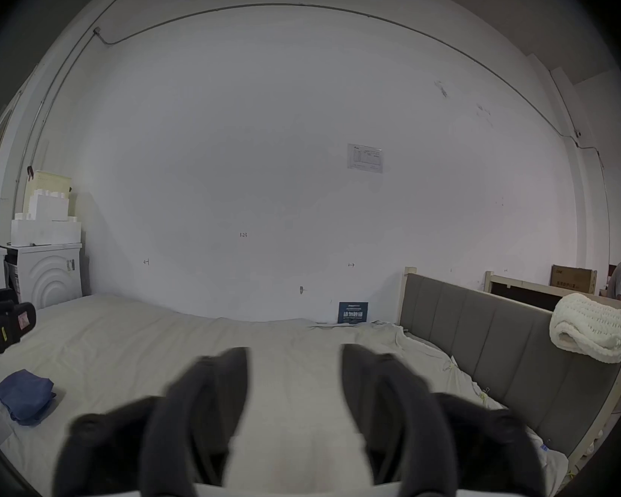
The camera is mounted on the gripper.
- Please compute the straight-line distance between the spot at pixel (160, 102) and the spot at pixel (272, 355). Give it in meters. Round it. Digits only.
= 1.75
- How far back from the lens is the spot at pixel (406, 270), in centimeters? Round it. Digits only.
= 116
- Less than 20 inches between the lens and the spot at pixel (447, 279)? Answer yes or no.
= No.
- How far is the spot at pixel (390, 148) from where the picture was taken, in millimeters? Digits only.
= 1202
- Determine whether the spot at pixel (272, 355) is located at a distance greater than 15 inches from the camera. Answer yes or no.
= Yes.
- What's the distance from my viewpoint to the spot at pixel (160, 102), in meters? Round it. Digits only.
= 1.03
